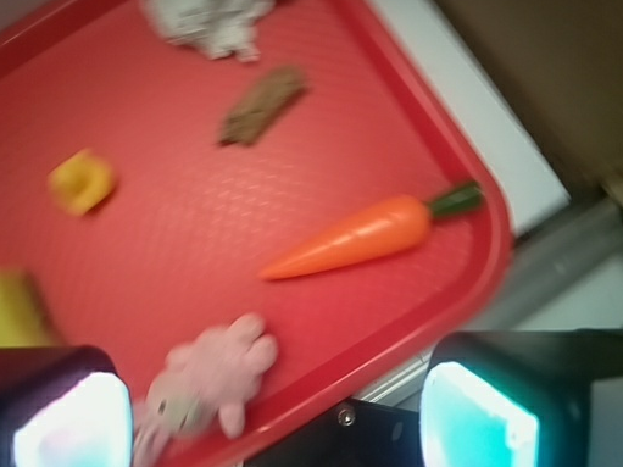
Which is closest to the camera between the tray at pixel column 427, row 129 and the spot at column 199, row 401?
the spot at column 199, row 401
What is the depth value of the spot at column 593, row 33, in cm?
Depth: 19.1 cm.
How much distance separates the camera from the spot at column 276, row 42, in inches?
Roughly 9.9 in from the viewpoint.
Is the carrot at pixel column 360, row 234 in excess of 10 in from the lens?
no
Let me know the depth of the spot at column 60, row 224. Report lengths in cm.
22.8 cm.
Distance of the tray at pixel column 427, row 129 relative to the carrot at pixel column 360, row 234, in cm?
Just about 7.8 cm.
